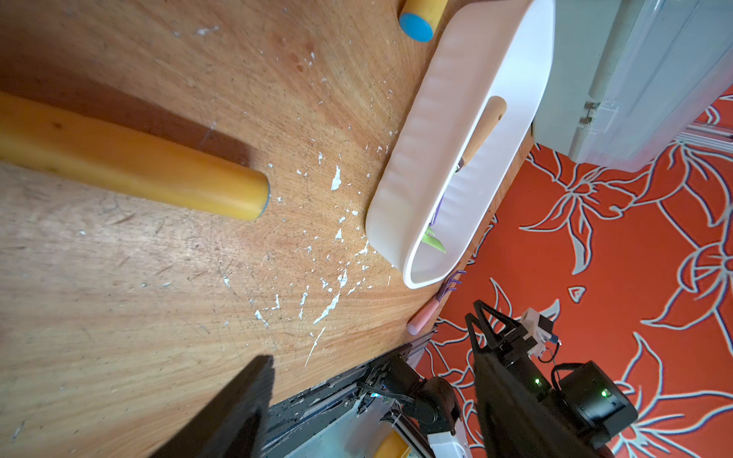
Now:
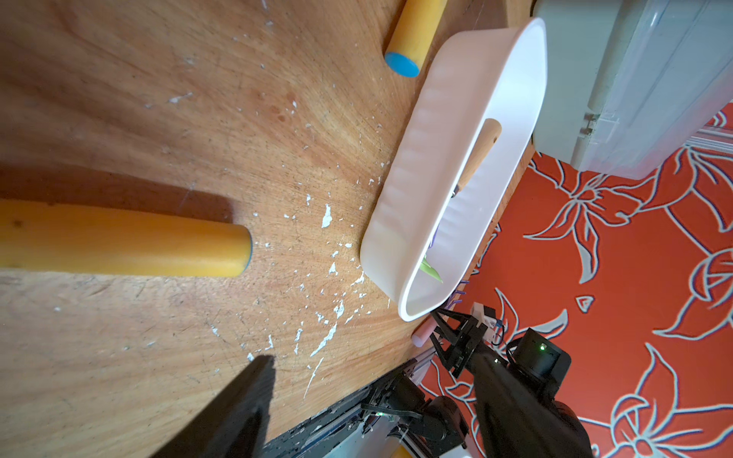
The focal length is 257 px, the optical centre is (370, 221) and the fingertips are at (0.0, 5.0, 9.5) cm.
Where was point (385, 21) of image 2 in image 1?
out of view
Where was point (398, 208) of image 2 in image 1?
[406, 176]
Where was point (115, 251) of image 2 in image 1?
[143, 171]
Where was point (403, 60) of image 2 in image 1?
[418, 21]
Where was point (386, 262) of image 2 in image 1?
[391, 229]
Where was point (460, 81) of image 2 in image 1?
[470, 51]
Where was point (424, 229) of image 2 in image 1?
[430, 197]
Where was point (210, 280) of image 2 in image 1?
[225, 227]
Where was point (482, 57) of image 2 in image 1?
[492, 28]
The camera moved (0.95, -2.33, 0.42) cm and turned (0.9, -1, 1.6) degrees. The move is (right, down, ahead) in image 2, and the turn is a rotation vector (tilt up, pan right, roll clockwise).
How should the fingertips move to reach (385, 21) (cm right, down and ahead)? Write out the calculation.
In image 1: out of view, so can't triangulate
Estimated depth: about 16.3 cm
Right of the camera: about 0.9 cm
Down from the camera: about -11.9 cm
Offset = (right, down, depth) - fingertips = (0.9, -11.9, 16.3) - (0.0, 5.0, 9.5) = (0.9, -16.9, 6.8) cm
Would closing now pinch that exact spot? no
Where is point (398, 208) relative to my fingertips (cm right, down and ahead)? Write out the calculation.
In image 1: (406, 176)
Lens distortion: small
With the camera's turn undone = (406, 176) rotated by (-0.9, 1, -1.6) degrees = (409, 179)
Disparity in y = 179 - 208 = -29 px
Pixels from centre = 179 - 221 = -42 px
Depth = (focal length * move down - pixels from centre * move ahead) / disparity = (257 * (-2.33) - (-42) * 0.42) / (-29) = (-598.81 - (-17.64)) / (-29) = -581.17 / (-29) = 20.0 cm
Right of the camera = (x - centre x) * depth / focal length = (398 - 370) * 20.0 / 257 = 2.2 cm
Down from the camera = (y - centre y) * depth / focal length = (208 - 221) * 20.0 / 257 = -1.0 cm
Offset = (right, down, depth) - fingertips = (2.2, -1.0, 20.0) - (0.0, 5.0, 9.5) = (2.2, -6.0, 10.5) cm
Would closing now pinch that exact spot? no
